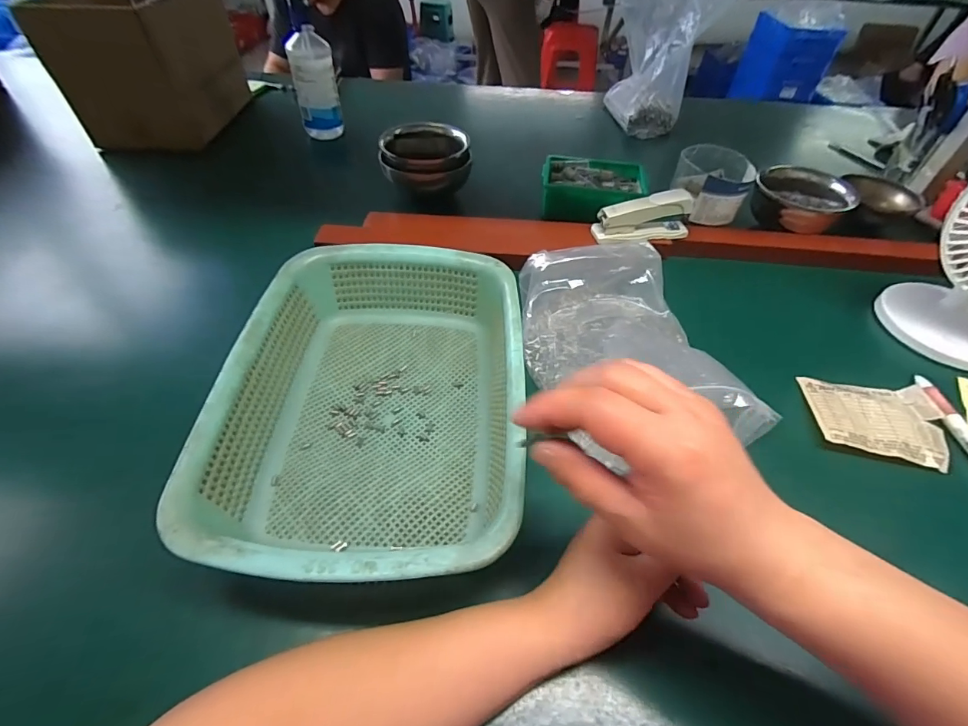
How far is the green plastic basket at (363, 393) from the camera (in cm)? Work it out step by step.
Opposite edges: (160, 494), (524, 492)
Actual size ≈ 29.8 cm
Apparent size = √((524 - 160)² + (494 - 492)²) = 364 px
Focal length ≈ 440 px
Depth = focal length · actual size / apparent size = 440 · 29.8 / 364 = 36.0 cm
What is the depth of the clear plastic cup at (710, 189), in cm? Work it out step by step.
Opposite edges: (670, 183), (754, 182)
Actual size ≈ 11.6 cm
Apparent size = √((754 - 670)² + (183 - 182)²) = 84 px
Depth = focal length · actual size / apparent size = 440 · 11.6 / 84 = 60.8 cm
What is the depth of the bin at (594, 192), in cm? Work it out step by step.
Opposite edges: (542, 186), (649, 194)
Actual size ≈ 15.8 cm
Apparent size = √((649 - 542)² + (194 - 186)²) = 107 px
Depth = focal length · actual size / apparent size = 440 · 15.8 / 107 = 65.0 cm
